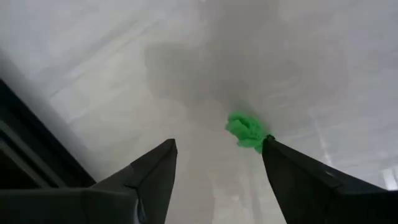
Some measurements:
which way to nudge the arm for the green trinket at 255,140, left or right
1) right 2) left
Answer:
1) right
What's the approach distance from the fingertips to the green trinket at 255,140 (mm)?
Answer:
12 mm
